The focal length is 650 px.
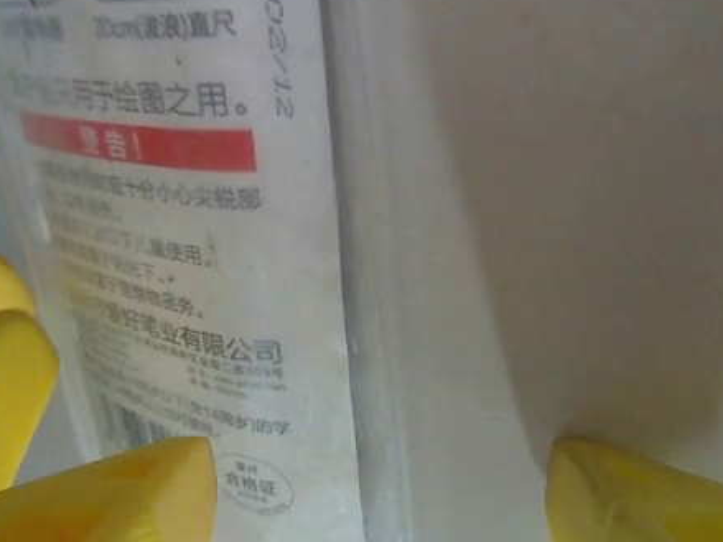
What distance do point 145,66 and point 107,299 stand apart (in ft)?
0.16

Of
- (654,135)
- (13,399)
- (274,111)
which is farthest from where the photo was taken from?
(13,399)

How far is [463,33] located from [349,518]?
0.09 metres

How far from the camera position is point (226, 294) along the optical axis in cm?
10.6

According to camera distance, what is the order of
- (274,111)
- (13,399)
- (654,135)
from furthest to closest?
(13,399), (274,111), (654,135)

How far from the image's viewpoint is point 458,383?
0.318 feet

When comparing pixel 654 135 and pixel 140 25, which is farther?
pixel 140 25

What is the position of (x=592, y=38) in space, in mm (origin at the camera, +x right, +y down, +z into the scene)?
(25, -25, 67)

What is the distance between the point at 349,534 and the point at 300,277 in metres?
0.05

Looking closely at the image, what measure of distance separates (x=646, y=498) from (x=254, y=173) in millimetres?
66

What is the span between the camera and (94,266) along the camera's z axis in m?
0.12

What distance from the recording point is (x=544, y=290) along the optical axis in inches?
3.28

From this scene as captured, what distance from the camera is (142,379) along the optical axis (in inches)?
5.03

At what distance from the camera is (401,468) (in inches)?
4.38

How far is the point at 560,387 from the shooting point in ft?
0.29

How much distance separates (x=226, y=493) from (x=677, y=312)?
91mm

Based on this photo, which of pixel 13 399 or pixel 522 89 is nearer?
pixel 522 89

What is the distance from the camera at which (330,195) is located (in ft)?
0.30

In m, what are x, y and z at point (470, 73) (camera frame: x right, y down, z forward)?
(0.013, -0.024, 0.076)

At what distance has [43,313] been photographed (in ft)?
0.49

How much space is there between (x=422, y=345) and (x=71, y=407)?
104 mm

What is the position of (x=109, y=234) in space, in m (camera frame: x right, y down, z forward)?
(-0.045, -0.007, 0.115)
